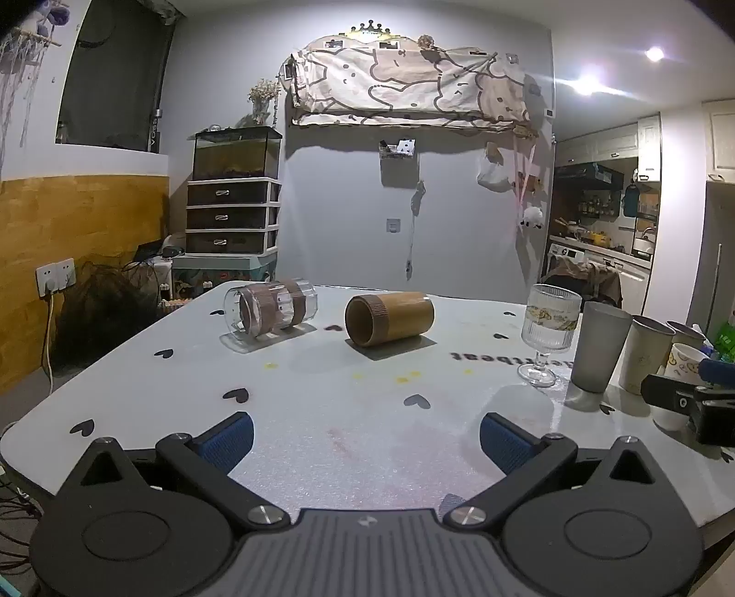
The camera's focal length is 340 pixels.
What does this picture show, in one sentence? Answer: It shows a gripper in front of a white table with several cups on it, in a room that opens onto a kitchen.
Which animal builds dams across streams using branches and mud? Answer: The beaver
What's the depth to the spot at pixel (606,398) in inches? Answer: 14.5 inches.
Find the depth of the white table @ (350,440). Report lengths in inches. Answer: 11.1 inches.
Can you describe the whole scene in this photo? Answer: A robot gripper with dark blue pads faces a white table decorated with dark hearts, where a clear cup and a brown cup lie on their sides and several more cups stand along the right. Behind the table are a pale wall with a patterned fabric hanging, a small drawer unit topped by a glass tank, and a lit kitchen area on the right.
